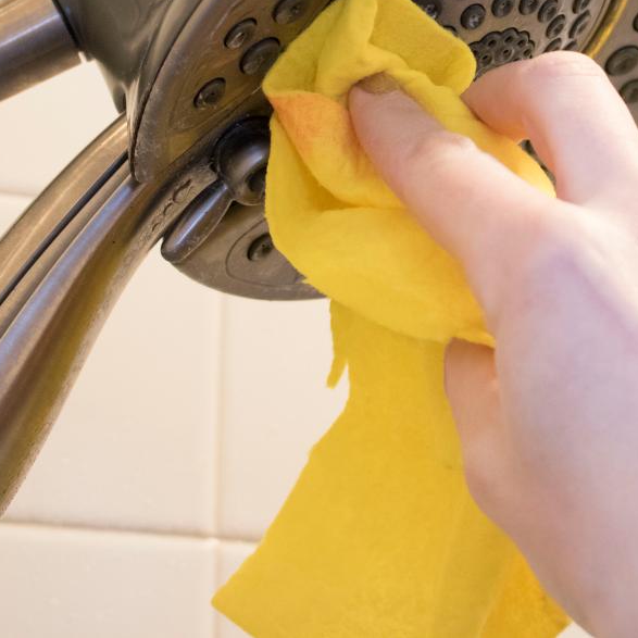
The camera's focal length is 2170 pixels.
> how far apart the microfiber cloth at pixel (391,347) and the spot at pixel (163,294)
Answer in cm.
About 23.5 cm.
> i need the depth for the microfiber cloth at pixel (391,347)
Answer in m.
That's 0.562 m.
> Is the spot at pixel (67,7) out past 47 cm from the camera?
yep
